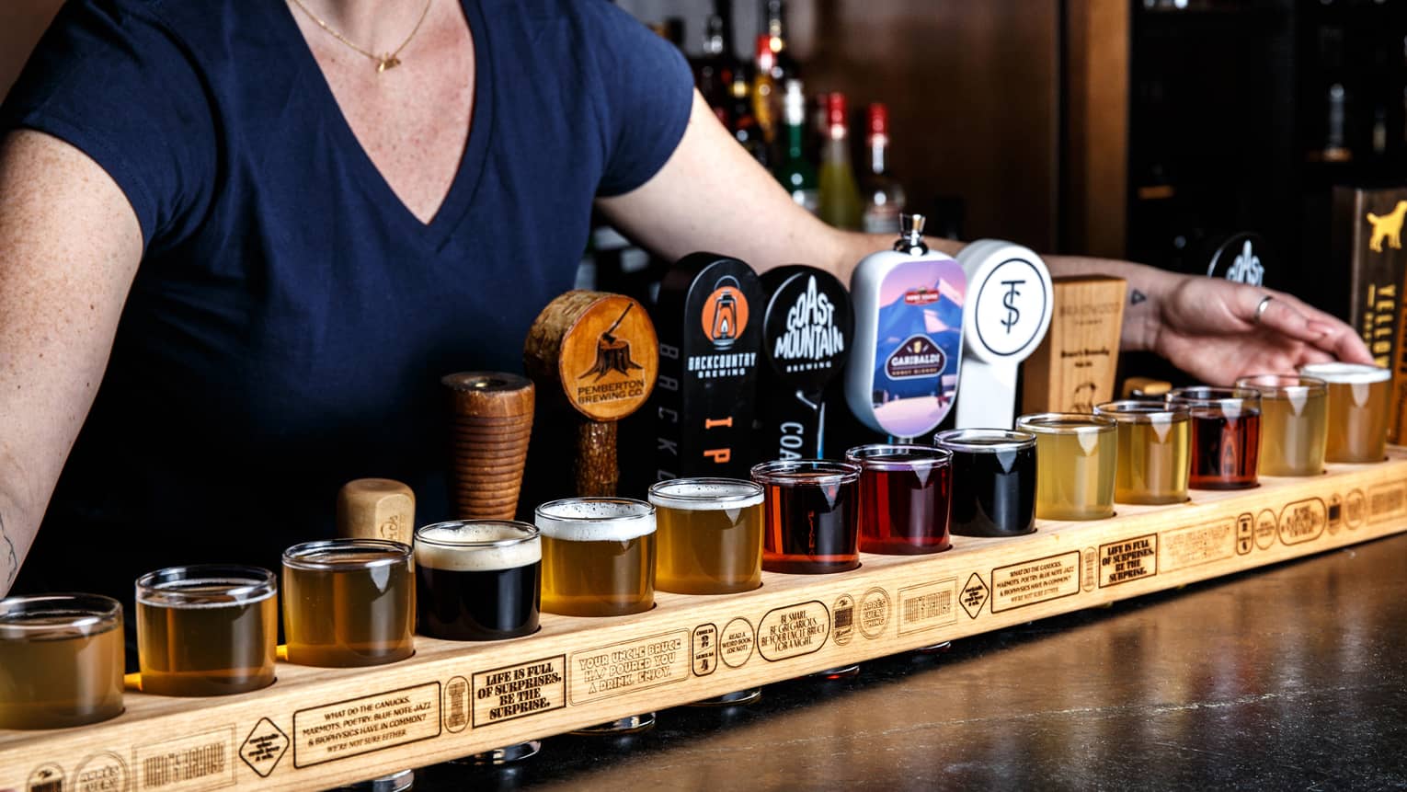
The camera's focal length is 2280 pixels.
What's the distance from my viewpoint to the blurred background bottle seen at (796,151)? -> 3.15 m
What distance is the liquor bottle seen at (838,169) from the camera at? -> 3.21 m
